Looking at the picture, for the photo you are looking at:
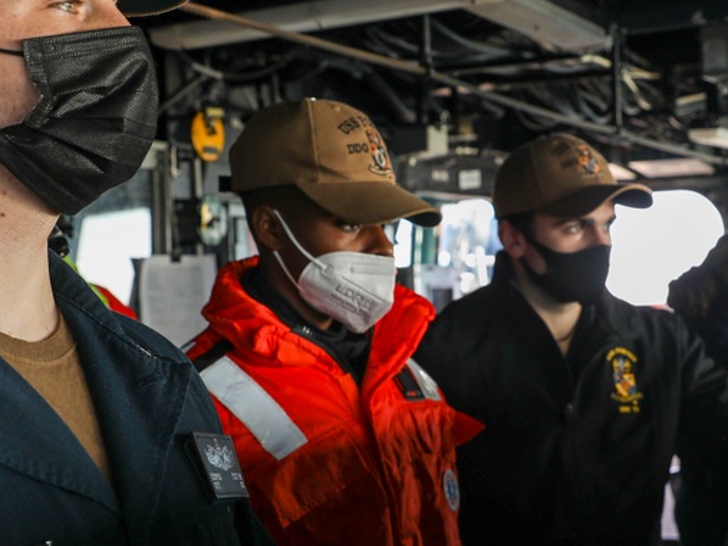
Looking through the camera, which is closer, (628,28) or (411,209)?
(411,209)

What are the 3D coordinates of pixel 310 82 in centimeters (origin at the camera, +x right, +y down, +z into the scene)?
(-31, -109, 686)

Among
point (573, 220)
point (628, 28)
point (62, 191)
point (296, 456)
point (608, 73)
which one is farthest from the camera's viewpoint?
point (608, 73)

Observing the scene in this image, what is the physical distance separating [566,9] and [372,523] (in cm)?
307

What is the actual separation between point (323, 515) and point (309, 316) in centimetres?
44

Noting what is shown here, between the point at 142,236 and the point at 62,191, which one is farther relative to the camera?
the point at 142,236

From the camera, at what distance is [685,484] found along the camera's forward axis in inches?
151

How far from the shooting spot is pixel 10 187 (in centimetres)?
114

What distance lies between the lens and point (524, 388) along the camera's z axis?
2.64 metres

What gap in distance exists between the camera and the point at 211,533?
1.23 meters

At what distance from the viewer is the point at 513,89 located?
294 inches

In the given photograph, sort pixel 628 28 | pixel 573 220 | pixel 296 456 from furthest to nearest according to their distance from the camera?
pixel 628 28
pixel 573 220
pixel 296 456

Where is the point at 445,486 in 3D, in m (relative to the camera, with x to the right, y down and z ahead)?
(0.15, 0.39, 2.16)

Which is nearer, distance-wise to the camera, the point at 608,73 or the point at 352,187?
the point at 352,187

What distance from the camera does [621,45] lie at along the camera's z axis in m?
5.21

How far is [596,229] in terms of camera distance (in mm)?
2778

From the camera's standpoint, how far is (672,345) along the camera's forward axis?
2.83 metres

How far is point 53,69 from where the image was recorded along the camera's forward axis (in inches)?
45.4

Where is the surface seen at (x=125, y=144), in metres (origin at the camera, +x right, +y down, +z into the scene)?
(-0.25, -0.13, 1.23)

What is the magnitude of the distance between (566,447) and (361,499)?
77 centimetres

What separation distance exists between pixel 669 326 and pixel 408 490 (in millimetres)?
1076

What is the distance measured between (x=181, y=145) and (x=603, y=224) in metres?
3.47

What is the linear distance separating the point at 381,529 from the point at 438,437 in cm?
29
